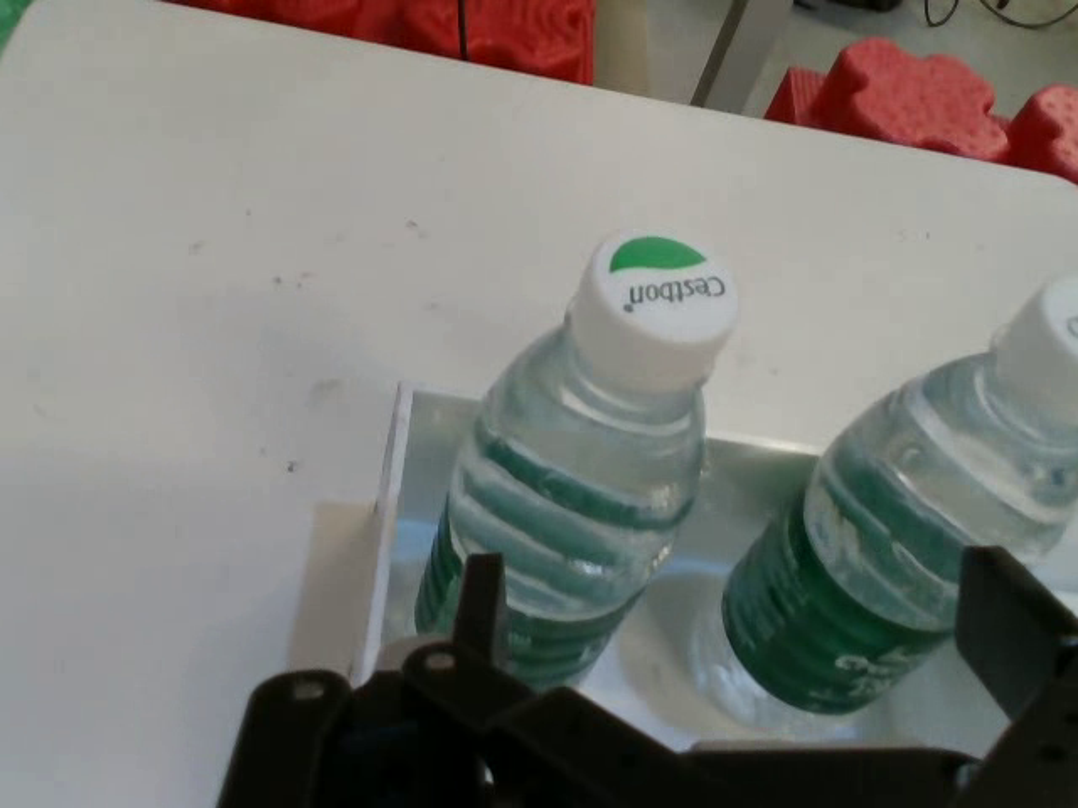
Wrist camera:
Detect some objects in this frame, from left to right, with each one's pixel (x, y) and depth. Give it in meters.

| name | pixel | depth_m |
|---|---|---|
| clear plastic water bottle | [580, 467] | 0.225 |
| clear plastic tray | [642, 677] | 0.355 |
| red foam block | [794, 100] | 0.753 |
| clear plastic water bottle | [853, 586] | 0.277 |
| red foam block | [875, 90] | 0.703 |

